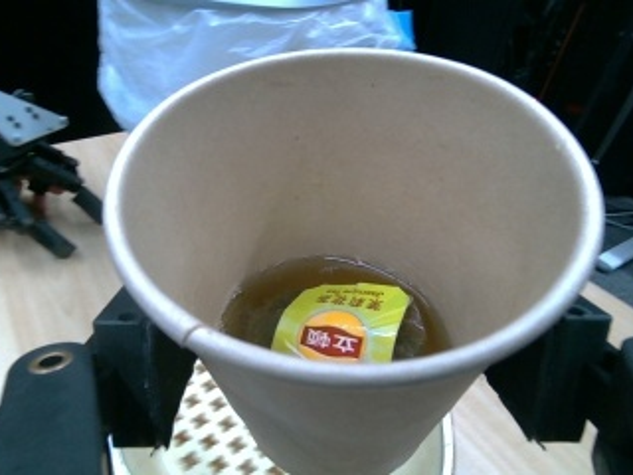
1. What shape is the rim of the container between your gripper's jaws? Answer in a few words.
Round, like a circle
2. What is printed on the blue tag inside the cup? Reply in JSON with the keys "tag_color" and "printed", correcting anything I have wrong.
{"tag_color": "yellow-green, not blue", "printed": "Chinese characters, including white ones on a red logo"}
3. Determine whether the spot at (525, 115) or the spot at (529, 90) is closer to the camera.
That's the spot at (525, 115).
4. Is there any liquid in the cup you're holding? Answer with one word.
Yes
